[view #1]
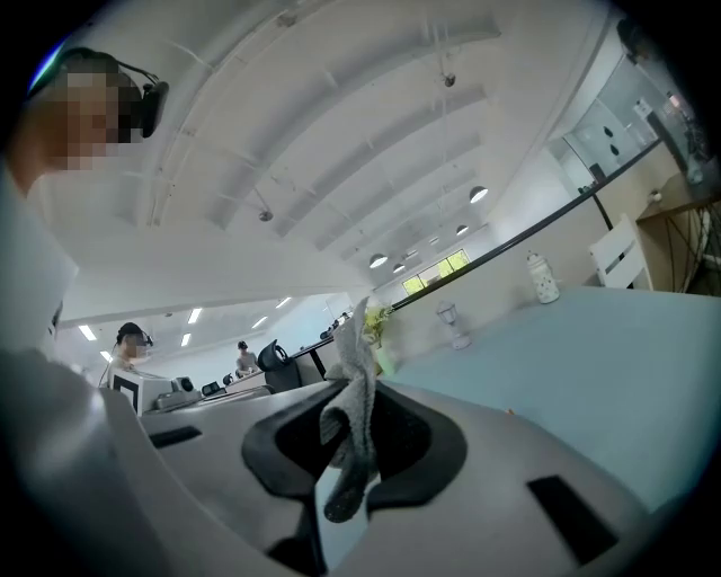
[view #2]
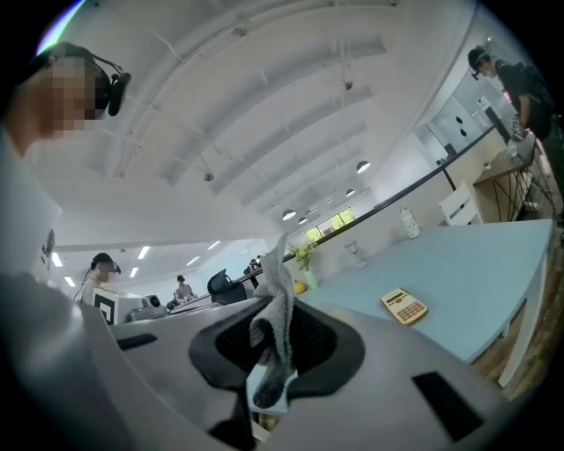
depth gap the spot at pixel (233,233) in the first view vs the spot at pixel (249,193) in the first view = 0.53m
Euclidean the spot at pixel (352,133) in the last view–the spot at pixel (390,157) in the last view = 1.60m
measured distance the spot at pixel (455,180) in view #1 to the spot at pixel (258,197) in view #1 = 5.13m
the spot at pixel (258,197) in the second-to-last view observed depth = 2.30m
